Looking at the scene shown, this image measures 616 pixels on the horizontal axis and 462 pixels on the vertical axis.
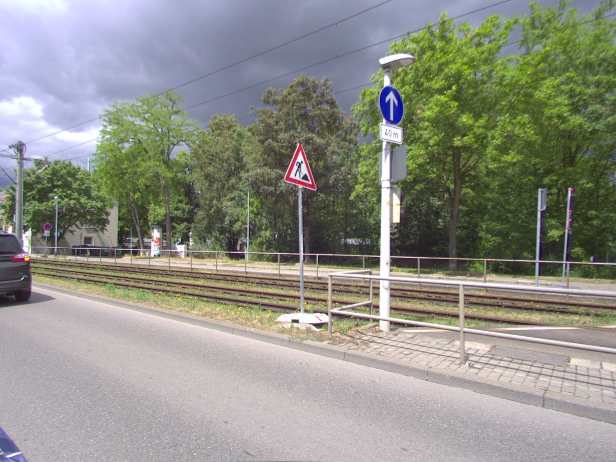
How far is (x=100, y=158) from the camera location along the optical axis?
105ft

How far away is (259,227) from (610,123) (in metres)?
22.7

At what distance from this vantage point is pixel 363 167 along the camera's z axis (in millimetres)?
30397

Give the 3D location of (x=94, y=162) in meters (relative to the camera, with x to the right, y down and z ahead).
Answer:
(-18.07, -5.67, 31.63)

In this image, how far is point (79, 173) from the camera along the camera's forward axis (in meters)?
50.6

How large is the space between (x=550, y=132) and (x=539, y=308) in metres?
14.1

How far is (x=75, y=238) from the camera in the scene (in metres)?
53.2

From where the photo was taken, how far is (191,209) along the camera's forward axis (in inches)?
1856

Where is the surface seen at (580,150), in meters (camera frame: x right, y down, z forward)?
(14.08, -4.05, 20.68)

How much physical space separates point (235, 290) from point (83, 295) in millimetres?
4054

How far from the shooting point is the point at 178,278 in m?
16.0

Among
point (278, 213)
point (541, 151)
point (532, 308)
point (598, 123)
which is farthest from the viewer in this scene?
point (278, 213)

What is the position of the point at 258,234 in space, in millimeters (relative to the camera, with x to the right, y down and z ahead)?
(-4504, 304, 34574)

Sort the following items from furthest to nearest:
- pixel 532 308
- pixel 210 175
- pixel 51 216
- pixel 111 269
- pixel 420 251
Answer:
pixel 51 216 > pixel 210 175 > pixel 420 251 > pixel 111 269 > pixel 532 308

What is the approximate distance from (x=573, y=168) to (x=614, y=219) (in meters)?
2.68

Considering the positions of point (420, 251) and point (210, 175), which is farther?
point (210, 175)

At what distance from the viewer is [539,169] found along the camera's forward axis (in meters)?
19.0

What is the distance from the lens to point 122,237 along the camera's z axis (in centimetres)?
6843

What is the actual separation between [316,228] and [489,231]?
42.9 feet

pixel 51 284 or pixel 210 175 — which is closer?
pixel 51 284

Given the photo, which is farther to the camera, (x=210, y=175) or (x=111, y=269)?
(x=210, y=175)

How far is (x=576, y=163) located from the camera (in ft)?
68.4

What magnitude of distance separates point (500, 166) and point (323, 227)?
51.4ft
